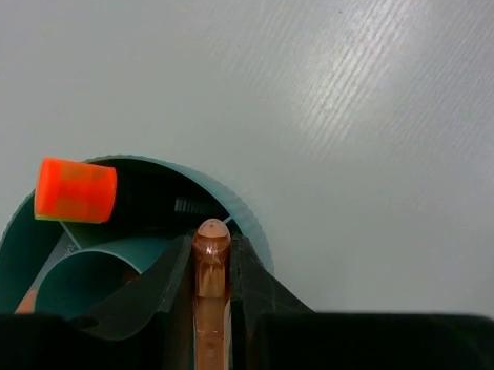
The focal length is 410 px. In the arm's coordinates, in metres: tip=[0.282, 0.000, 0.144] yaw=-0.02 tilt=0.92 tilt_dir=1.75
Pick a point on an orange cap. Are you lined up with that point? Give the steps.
Orange cap: pixel (76, 189)
Going straight down, the gripper lands at: (268, 227)
Error right in the picture ≈ -0.070 m
Error up in the picture ≈ 0.024 m
Picture right, in the arm's axes = (cos(yaw), sin(yaw)) = (cos(-0.02), sin(-0.02)) = (1.000, -0.020)
Picture up, in the arm's axes = (-sin(yaw), cos(yaw)) = (0.020, 1.000)
Move = error right × picture right + error up × picture up = -0.070 × (1.000, -0.020) + 0.024 × (0.020, 1.000) = (-0.070, 0.025) m
Goal = tip + move = (0.282, 0.000) + (-0.070, 0.025) = (0.212, 0.025) m
Length of the move = √((-0.070)² + 0.025²) = 0.074 m
Lined up (within 0.02 m)? 0.074 ≥ 0.02, so no
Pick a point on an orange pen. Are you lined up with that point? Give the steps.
Orange pen: pixel (211, 312)
Going straight down, the gripper lands at: (268, 227)
Error right in the picture ≈ 0.006 m (as if seen from straight overhead; perspective puts the point's pixel left of the landing spot)
Error up in the picture ≈ -0.018 m
Picture right, in the arm's axes = (cos(yaw), sin(yaw)) = (cos(-0.02), sin(-0.02)) = (1.000, -0.020)
Picture up, in the arm's axes = (-sin(yaw), cos(yaw)) = (0.020, 1.000)
Move = error right × picture right + error up × picture up = 0.006 × (1.000, -0.020) + (-0.018) × (0.020, 1.000) = (0.006, -0.018) m
Goal = tip + move = (0.282, 0.000) + (0.006, -0.018) = (0.288, -0.018) m
Length of the move = √(0.006² + (-0.018)²) = 0.019 m
Lined up (within 0.02 m)? 0.019 < 0.02, so yes
